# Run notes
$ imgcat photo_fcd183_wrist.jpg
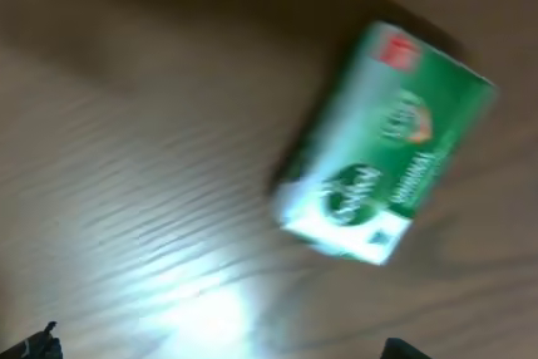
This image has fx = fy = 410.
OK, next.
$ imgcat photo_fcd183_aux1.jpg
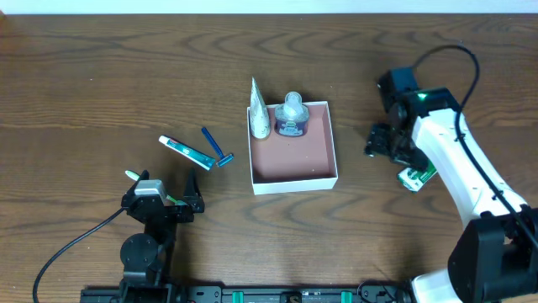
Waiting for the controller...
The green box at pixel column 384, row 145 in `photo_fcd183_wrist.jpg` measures 0.061 m across.
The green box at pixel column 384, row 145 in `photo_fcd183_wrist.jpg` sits 0.162 m from the camera.
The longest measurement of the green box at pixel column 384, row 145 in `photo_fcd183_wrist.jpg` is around 0.090 m.
